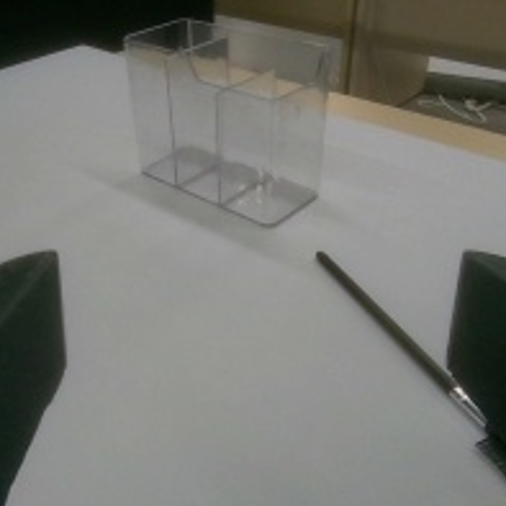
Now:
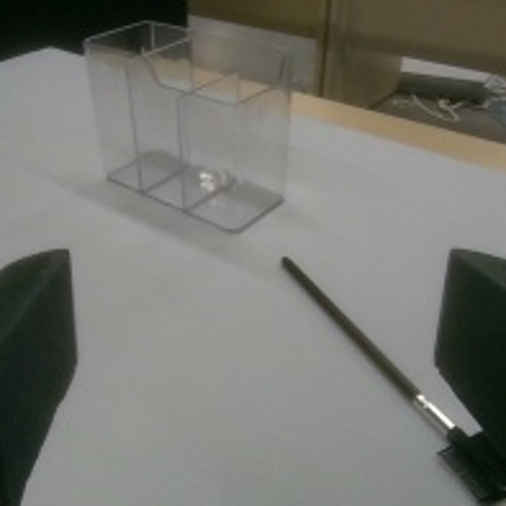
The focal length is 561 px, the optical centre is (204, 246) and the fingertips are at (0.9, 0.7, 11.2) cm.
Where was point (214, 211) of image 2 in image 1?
[249, 206]
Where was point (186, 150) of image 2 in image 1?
[222, 146]
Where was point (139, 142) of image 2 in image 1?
[176, 138]
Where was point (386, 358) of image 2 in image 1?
[424, 352]
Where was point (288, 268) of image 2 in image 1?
[324, 263]
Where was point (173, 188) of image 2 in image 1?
[208, 183]
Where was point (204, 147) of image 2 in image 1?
[240, 144]
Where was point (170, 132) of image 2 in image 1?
[208, 128]
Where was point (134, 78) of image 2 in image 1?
[173, 74]
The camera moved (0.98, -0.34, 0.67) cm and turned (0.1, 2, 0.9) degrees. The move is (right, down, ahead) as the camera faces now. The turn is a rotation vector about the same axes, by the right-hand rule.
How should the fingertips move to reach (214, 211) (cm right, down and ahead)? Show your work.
Match in image 1: (249, 206)
Lens distortion: small
Corrected for the turn = (249, 206) rotated by (-0.1, -2, -0.9) degrees = (229, 207)
Parallax in x = 229 - 214 = 15 px
Pixels from centre = 229 - 204 = 25 px
Depth = (focal length × move right - pixels from centre × move ahead) / parallax = (561 × 0.98 - 25 × 0.67) / 15 = (549.78 - 16.75) / 15 = 533.03 / 15 = 35.5 cm
Right of the camera = (x - centre x) × depth / focal length = (214 - 204) × 35.5 / 561 = 0.6 cm
Down from the camera = (y - centre y) × depth / focal length = (211 - 246) × 35.5 / 561 = -2.2 cm
From the fingertips = (right, down, depth) - fingertips = (0.6, -2.2, 35.5) - (0.9, 0.7, 11.2) = (-0.3, -2.9, 24.3) cm
Would closing now pinch that exact spot? no
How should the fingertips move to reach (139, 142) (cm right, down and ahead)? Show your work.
Match in image 1: (176, 138)
Lens distortion: small
Corrected for the turn = (176, 138) rotated by (-0.1, -2, -0.9) degrees = (155, 139)
Parallax in x = 155 - 139 = 16 px
Pixels from centre = 155 - 204 = -49 px
Depth = (focal length × move right - pixels from centre × move ahead) / parallax = (561 × 0.98 - (-49) × 0.67) / 16 = (549.78 - (-32.83)) / 16 = 582.61 / 16 = 36.4 cm
Right of the camera = (x - centre x) × depth / focal length = (139 - 204) × 36.4 / 561 = -4.2 cm
Down from the camera = (y - centre y) × depth / focal length = (142 - 246) × 36.4 / 561 = -6.7 cm
From the fingertips = (right, down, depth) - fingertips = (-4.2, -6.7, 36.4) - (0.9, 0.7, 11.2) = (-5.1, -7.4, 25.2) cm
Would closing now pinch that exact spot? no
